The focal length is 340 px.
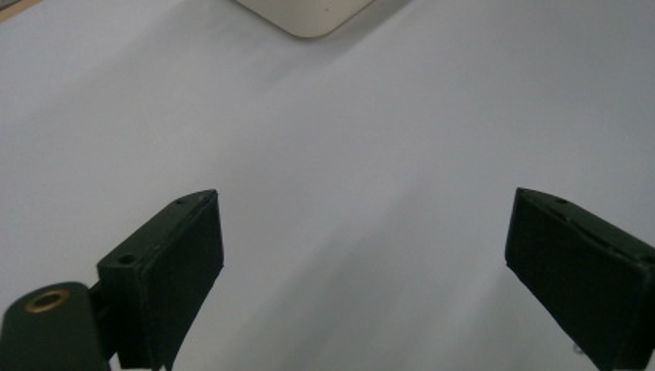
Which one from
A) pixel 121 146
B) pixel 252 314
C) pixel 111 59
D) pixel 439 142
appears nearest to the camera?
pixel 252 314

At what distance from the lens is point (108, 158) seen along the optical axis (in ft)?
0.615

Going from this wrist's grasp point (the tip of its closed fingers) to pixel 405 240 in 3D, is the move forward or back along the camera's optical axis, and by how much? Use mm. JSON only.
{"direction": "forward", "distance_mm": 33}

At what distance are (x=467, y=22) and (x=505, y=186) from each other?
12.0 cm

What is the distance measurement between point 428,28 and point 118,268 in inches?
8.58

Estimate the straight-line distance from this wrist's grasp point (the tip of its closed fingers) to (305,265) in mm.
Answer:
47

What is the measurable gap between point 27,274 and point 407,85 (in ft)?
0.704

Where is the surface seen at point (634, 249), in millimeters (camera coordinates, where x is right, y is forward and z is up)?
(59, 64, -12)

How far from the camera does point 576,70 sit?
0.604 feet

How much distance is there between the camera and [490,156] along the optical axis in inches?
6.42

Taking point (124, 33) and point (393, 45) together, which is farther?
point (124, 33)

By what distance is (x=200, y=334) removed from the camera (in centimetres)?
13.6

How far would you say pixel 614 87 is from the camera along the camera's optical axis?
17.6cm

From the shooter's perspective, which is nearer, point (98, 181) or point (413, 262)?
point (413, 262)

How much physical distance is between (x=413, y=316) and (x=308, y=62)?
0.157 meters

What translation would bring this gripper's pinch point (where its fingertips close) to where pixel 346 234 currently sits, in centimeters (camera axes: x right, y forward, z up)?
(-0.1, 3.7, -1.4)

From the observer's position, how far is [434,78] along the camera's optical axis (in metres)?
0.192

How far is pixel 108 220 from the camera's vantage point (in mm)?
167

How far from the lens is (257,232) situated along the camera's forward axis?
0.511 feet

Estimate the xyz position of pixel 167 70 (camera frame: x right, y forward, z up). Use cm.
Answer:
(-10.6, 21.9, 7.6)

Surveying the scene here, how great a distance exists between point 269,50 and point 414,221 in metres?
0.147

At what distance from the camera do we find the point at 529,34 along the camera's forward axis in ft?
0.663

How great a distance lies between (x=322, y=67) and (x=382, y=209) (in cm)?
10.2

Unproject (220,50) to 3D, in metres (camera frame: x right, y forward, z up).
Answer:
(-0.072, 0.224, 0.091)

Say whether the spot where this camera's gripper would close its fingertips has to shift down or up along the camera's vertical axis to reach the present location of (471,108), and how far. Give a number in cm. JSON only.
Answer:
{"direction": "up", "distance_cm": 4.8}

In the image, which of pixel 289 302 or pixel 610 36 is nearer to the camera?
pixel 289 302

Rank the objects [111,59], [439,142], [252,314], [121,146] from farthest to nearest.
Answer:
[111,59]
[121,146]
[439,142]
[252,314]
